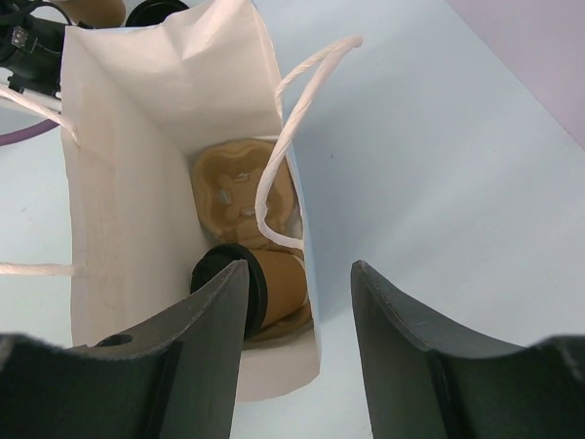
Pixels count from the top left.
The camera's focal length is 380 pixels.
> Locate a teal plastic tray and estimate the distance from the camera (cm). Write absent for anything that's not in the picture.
absent
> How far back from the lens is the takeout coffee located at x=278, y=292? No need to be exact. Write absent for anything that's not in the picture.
34 cm.
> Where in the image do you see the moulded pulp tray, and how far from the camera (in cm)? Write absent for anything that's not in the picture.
x=234, y=178, 45 cm
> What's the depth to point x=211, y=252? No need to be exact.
34 cm.
